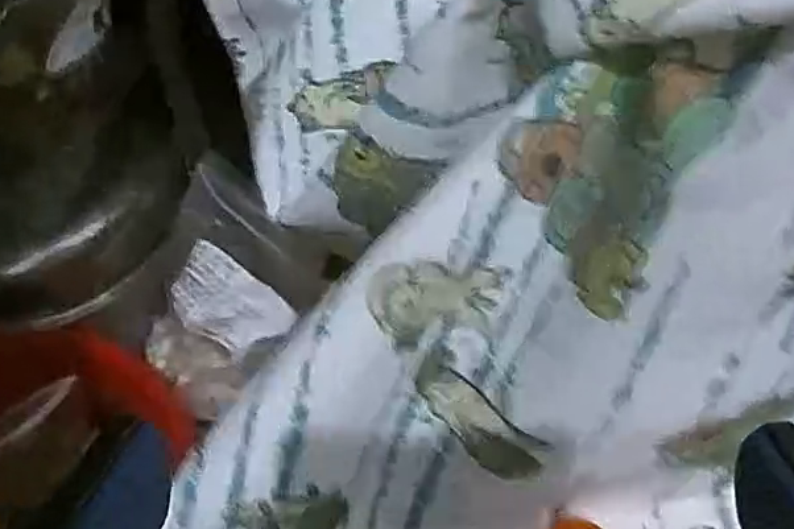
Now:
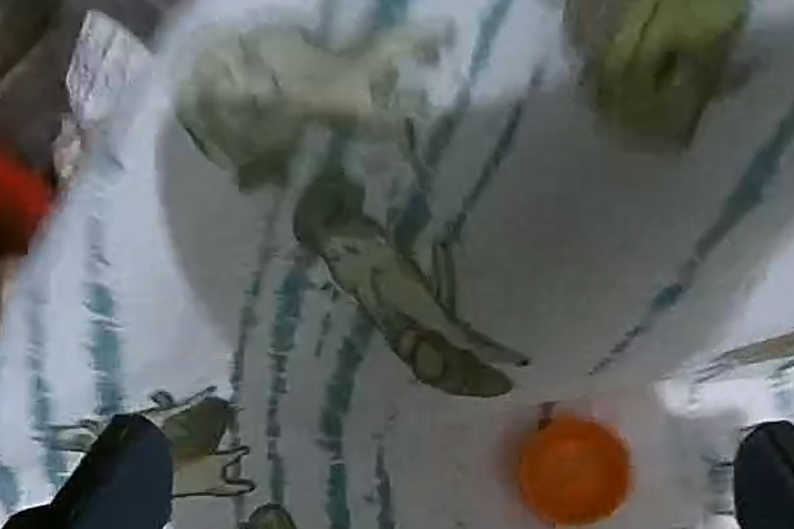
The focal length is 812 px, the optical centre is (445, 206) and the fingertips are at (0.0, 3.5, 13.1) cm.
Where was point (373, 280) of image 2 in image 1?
[457, 408]
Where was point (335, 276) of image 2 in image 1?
[431, 409]
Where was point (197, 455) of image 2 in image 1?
out of view
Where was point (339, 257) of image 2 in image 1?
[435, 397]
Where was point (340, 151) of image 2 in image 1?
[445, 333]
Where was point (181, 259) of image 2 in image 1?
[351, 391]
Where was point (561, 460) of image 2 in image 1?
out of view
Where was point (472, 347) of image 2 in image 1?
[518, 441]
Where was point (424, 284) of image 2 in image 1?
[489, 406]
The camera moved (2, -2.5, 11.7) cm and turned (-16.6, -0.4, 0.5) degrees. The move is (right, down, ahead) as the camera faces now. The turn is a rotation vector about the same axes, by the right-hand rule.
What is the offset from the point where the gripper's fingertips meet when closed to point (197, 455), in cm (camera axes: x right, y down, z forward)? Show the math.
In image 1: out of view, so can't triangulate
Estimated depth: about 20.6 cm
Right of the camera: about -6.7 cm
Down from the camera: about 6.8 cm
From the fingertips = (right, down, depth) - fingertips = (-6.7, 6.8, 20.6) - (0.0, 3.5, 13.1) = (-6.7, 3.3, 7.5) cm
If I closed now, would that point be between the fingertips? no
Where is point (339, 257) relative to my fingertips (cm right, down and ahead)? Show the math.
In image 1: (435, 397)
Lens distortion: small
Corrected for the turn = (435, 397) rotated by (16.6, 0.4, -0.5) degrees = (441, 158)
Parallax in x = 441 - 339 = 102 px
Pixels from centre = 441 - 445 = -4 px
Depth = (focal length * move right - pixels from centre * move ahead) / parallax = (812 * 2 - (-4) * 11.7) / 102 = (1624 - (-46.8)) / 102 = 1670.8 / 102 = 16.4 cm
Right of the camera = (x - centre x) * depth / focal length = (339 - 445) * 16.4 / 812 = -2.1 cm
Down from the camera = (y - centre y) * depth / focal length = (257 - 206) * 16.4 / 812 = 1.0 cm
From the fingertips = (right, down, depth) - fingertips = (-2.1, 1.0, 16.4) - (0.0, 3.5, 13.1) = (-2.1, -2.5, 3.3) cm
If I closed now, would that point be between the fingertips? no
